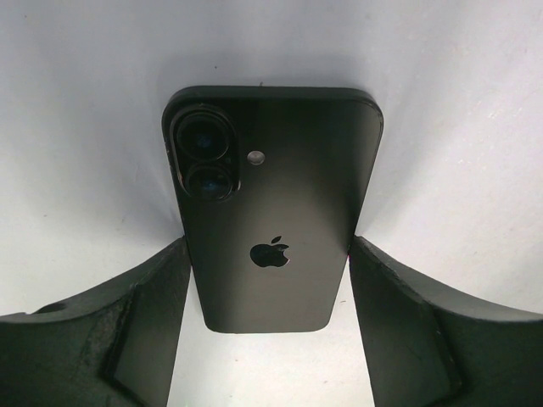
**which one is more distant point (172, 27) or point (419, 198)**
Point (419, 198)

**which one is more distant point (352, 220) or point (196, 62)**
Point (352, 220)

**which one is more distant point (144, 38) or point (132, 212)**
Point (132, 212)

**Looking at this photo, what's the depth of point (226, 38)?**
0.09 meters

**How much distance lies between point (172, 27) and point (196, 62), point to point?**
0.01 meters

**Give the 3D distance separating point (419, 198) and point (226, 38).**
0.09 meters

